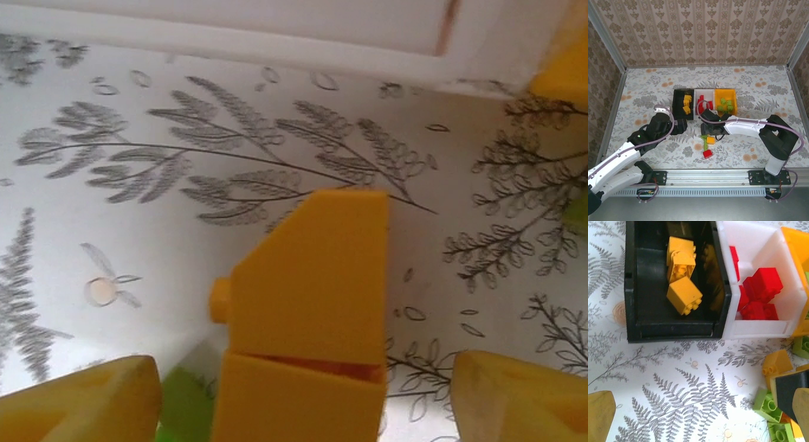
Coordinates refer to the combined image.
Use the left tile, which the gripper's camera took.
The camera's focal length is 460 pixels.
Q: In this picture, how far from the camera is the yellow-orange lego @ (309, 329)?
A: 85 mm
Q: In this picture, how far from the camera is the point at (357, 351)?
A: 84 mm
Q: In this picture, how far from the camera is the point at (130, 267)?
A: 125 mm
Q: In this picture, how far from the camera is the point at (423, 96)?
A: 107 mm
